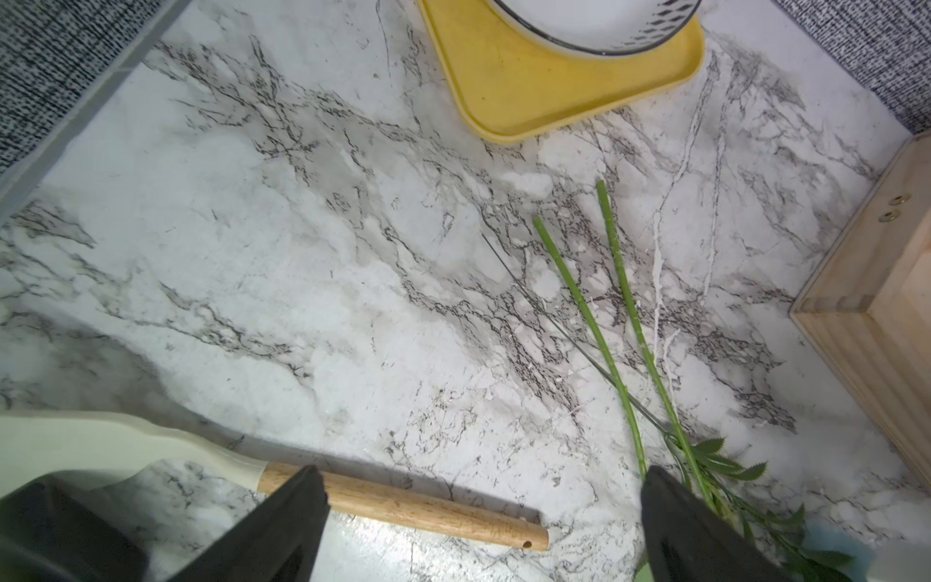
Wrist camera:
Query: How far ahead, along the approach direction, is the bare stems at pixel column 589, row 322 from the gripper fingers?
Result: About 139 millimeters.
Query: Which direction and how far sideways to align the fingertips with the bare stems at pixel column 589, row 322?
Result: Right by 82 millimeters.
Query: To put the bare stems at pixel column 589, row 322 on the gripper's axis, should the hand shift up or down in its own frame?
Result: Down.
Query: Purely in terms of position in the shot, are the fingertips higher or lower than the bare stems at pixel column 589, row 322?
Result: Lower.
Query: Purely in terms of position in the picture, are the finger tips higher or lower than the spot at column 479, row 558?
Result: Higher.
